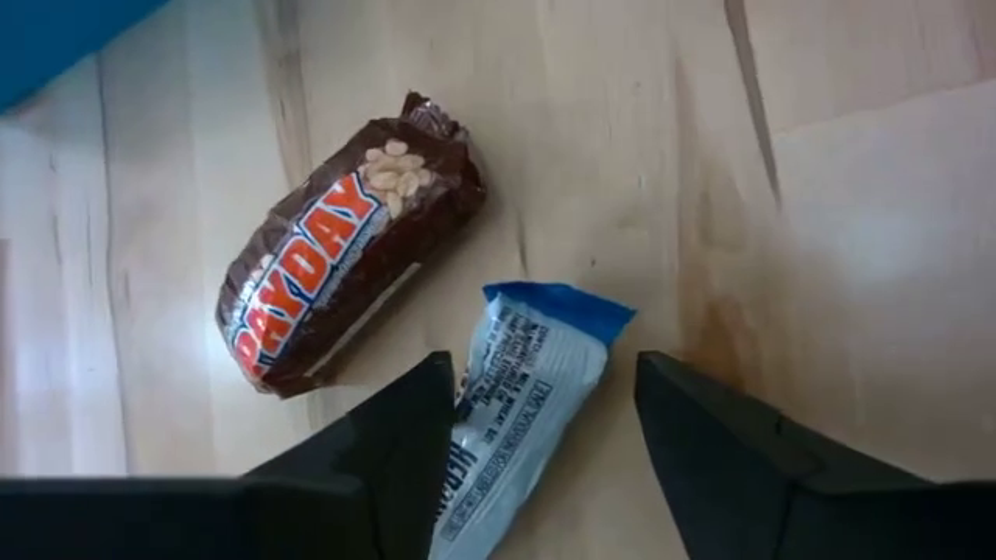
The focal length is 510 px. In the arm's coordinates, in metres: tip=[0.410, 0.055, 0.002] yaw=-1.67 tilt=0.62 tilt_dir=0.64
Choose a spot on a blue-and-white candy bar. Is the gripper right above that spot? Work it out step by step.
Blue-and-white candy bar: pixel (522, 408)
Spot straight below the gripper: (549, 372)
Error right in the image ≈ -0.001 m
Error up in the image ≈ -0.006 m
Image right, in the arm's axes = (cos(yaw), sin(yaw)) = (cos(-1.67), sin(-1.67)) = (-0.099, -0.995)
Image up, in the arm's axes = (-sin(yaw), cos(yaw)) = (0.995, -0.099)
Move = error right * image right + error up * image up = -0.001 * (-0.099, -0.995) + (-0.006) * (0.995, -0.099) = (-0.006, 0.002) m
New position = tip + move = (0.410, 0.055) + (-0.006, 0.002) = (0.404, 0.057) m
Distance to move = sqrt((-0.006)^2 + 0.002^2) = 0.006 m
Lined up (within 0.02 m)? 0.006 < 0.02, so yes
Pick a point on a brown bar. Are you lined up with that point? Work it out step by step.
Brown bar: pixel (344, 257)
Spot straight below the gripper: (549, 372)
Error right in the image ≈ -0.042 m
Error up in the image ≈ 0.026 m
Image right, in the arm's axes = (cos(yaw), sin(yaw)) = (cos(-1.67), sin(-1.67)) = (-0.099, -0.995)
Image up, in the arm's axes = (-sin(yaw), cos(yaw)) = (0.995, -0.099)
Move = error right * image right + error up * image up = -0.042 * (-0.099, -0.995) + 0.026 * (0.995, -0.099) = (0.030, 0.039) m
New position = tip + move = (0.410, 0.055) + (0.030, 0.039) = (0.440, 0.094) m
Distance to move = sqrt(0.030^2 + 0.039^2) = 0.049 m
Lined up (within 0.02 m)? 0.049 >= 0.02, so no
